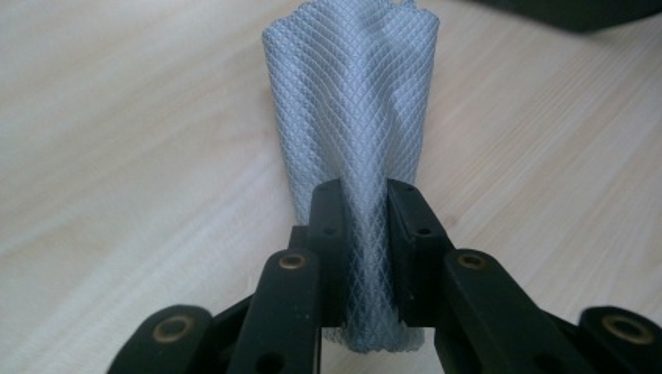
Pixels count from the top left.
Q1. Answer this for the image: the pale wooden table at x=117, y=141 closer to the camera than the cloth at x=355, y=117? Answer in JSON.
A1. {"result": false}

